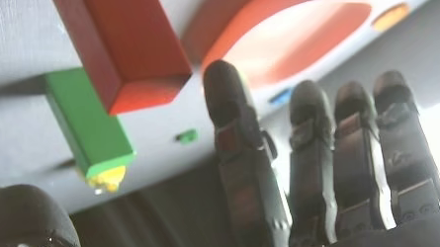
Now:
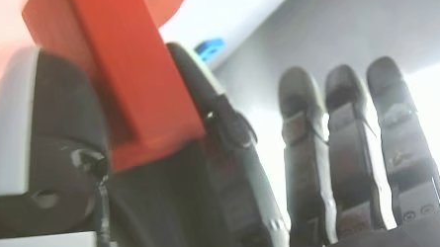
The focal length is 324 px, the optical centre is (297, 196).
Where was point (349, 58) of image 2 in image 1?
hidden
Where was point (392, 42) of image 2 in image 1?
[417, 88]
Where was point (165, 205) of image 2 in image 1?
[206, 232]
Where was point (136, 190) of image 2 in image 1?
[184, 217]
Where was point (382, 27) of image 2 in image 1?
[410, 78]
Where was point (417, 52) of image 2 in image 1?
[435, 93]
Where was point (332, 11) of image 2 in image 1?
[375, 68]
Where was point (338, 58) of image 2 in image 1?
hidden
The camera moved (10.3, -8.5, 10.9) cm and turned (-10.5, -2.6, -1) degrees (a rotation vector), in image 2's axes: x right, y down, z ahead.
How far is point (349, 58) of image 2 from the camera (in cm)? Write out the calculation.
In image 1: hidden, so can't triangulate
Depth ~ 33.1 cm
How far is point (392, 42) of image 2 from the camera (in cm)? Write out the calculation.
In image 1: (417, 88)
Lens distortion: small
Without the rotation = (417, 88) rotated by (10.5, 2.6, 1) degrees = (448, 17)
Parallax in x = 448 - 392 = 56 px
Pixels from centre = 448 - 297 = 151 px
Depth = (focal length * move right - pixels from centre * move ahead) / parallax = (324 * 10.3 - 151 * 10.9) / 56 = (3337.2 - 1645.9) / 56 = 1691.3 / 56 = 30.2 cm
